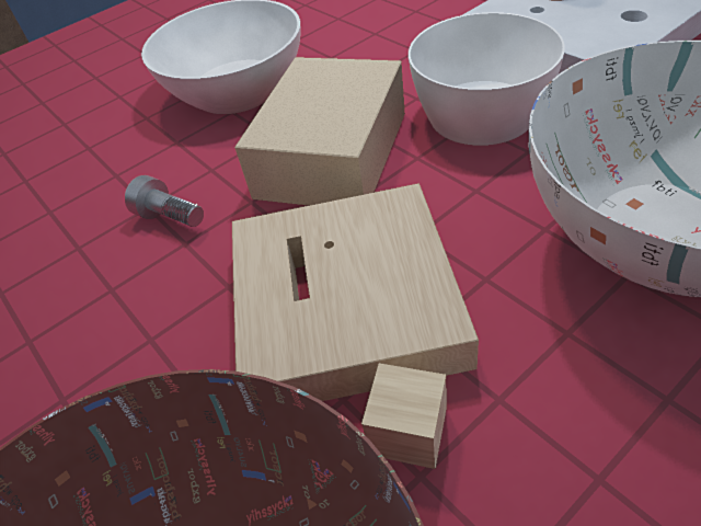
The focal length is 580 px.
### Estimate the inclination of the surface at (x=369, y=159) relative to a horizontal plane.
90 deg.

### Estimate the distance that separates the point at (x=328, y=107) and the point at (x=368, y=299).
165 mm.

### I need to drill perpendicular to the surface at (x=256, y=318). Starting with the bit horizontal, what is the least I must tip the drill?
90 deg.

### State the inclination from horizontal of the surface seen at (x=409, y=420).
0 deg.

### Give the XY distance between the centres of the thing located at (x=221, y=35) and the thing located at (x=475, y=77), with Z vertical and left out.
229 mm.

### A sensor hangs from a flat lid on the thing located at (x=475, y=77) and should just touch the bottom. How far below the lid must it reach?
53 mm.

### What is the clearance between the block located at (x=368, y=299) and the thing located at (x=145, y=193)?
39 mm.

